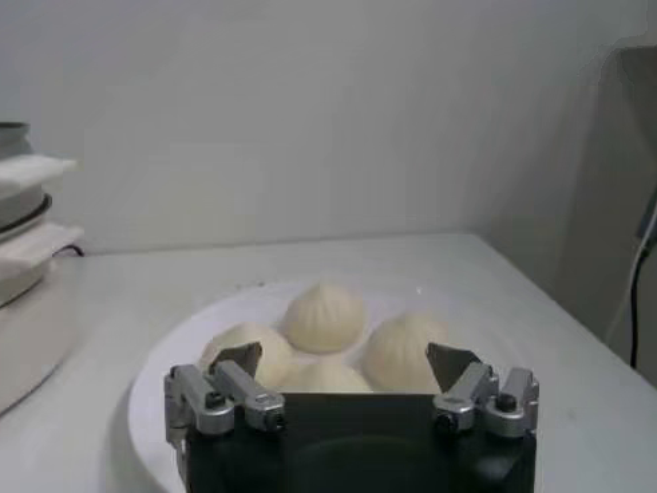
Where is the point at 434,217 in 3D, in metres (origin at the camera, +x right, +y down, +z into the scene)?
(0.166, -0.045, 0.691)

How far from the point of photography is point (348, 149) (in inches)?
25.30

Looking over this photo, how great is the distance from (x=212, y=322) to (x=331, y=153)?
31.5cm

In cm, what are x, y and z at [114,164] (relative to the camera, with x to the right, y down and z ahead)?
(-31.0, -11.9, 62.9)

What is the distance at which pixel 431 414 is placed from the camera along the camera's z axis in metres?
0.154

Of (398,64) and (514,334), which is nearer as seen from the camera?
(514,334)

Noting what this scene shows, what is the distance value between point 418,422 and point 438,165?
0.558 meters

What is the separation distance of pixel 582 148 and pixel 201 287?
599 millimetres

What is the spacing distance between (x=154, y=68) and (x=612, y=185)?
0.706m

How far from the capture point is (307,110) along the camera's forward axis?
0.619 meters

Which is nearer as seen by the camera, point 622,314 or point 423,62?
point 423,62

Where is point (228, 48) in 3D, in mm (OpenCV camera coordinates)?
(-134, -263, 583)

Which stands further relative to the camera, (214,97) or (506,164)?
(506,164)

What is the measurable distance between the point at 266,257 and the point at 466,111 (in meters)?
0.365

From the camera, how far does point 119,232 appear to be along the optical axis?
666 millimetres

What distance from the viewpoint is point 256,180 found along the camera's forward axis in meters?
0.651

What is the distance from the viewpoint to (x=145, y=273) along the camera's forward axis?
0.614m

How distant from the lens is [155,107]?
605 mm

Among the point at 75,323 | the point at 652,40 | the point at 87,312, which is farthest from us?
the point at 652,40

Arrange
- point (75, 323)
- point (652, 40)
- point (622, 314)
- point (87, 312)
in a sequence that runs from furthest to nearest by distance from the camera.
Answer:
point (622, 314) → point (652, 40) → point (87, 312) → point (75, 323)

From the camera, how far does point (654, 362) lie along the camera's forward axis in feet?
2.703

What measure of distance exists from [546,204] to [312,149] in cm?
38.1

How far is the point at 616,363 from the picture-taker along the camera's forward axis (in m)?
0.449
